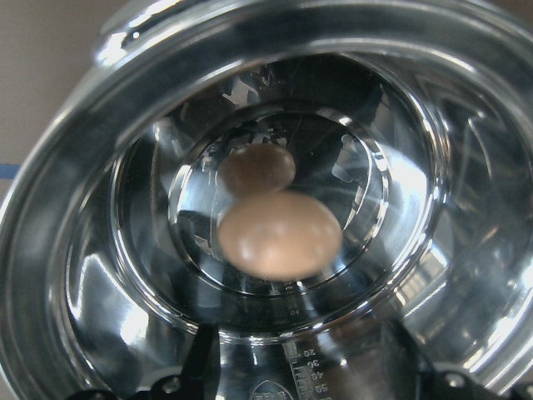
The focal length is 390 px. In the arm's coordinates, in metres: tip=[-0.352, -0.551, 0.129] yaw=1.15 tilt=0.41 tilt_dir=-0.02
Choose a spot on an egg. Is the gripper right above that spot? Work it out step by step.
Egg: pixel (281, 235)
Where the gripper would land: (274, 262)
Offset right in the image ≈ 0.006 m
Offset up in the image ≈ 0.009 m
Image right, in the arm's axes = (cos(yaw), sin(yaw)) = (cos(1.15), sin(1.15)) = (0.408, 0.913)
Image up, in the arm's axes = (-sin(yaw), cos(yaw)) = (-0.913, 0.408)
Move = offset right * image right + offset up * image up = 0.006 * (0.408, 0.913) + 0.009 * (-0.913, 0.408) = (-0.006, 0.009) m
New position = tip + move = (-0.352, -0.551) + (-0.006, 0.009) = (-0.358, -0.542) m
Distance to move = sqrt((-0.006)^2 + 0.009^2) = 0.011 m
Lined up (within 0.02 m)? 0.011 < 0.02, so yes
